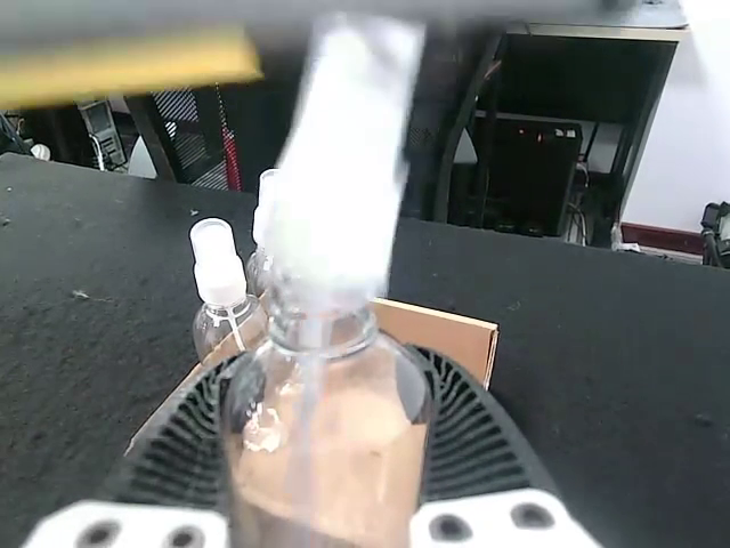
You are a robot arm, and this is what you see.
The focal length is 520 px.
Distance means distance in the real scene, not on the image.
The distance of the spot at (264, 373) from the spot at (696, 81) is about 1.88 m.
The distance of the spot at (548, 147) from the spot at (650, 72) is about 0.37 m.
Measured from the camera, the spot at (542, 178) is 1.75 m away.
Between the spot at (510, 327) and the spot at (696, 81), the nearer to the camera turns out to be the spot at (510, 327).
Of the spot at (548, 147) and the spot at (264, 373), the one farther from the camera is the spot at (548, 147).
